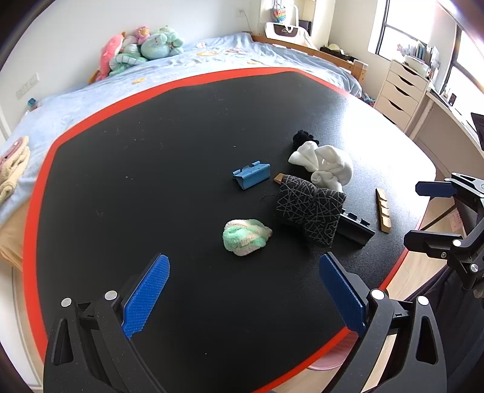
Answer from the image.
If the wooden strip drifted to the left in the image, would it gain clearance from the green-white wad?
no

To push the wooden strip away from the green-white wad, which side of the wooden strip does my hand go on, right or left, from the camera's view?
left

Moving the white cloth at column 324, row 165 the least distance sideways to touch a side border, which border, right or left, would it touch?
right

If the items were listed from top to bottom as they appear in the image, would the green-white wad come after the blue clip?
yes

